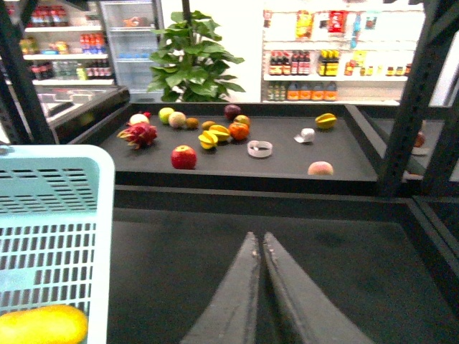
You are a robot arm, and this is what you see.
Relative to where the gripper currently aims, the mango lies 270 millimeters to the left and 304 millimeters down.
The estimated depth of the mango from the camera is 389 millimeters.
